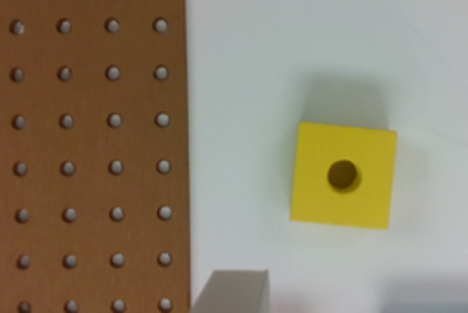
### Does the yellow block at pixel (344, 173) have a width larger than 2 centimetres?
Yep

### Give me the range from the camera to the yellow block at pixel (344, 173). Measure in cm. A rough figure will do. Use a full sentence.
The depth of the yellow block at pixel (344, 173) is 29 centimetres.

